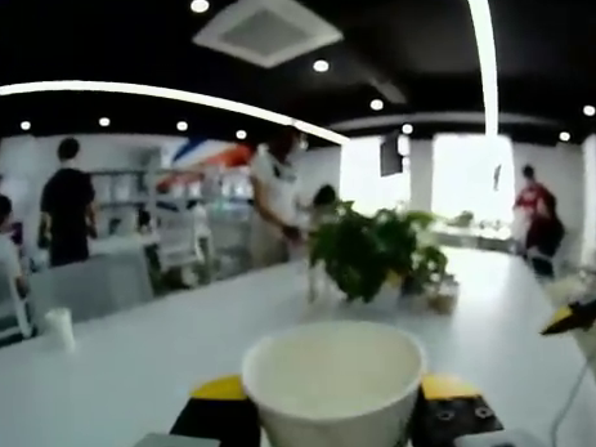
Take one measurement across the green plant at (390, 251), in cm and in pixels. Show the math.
Real size ≈ 34.6 cm
Edge pixels: (310, 251), (440, 251)
Apparent size = 440 - 310 = 130 px
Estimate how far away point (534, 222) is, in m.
2.217
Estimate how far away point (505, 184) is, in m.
4.103
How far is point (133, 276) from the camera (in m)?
0.770
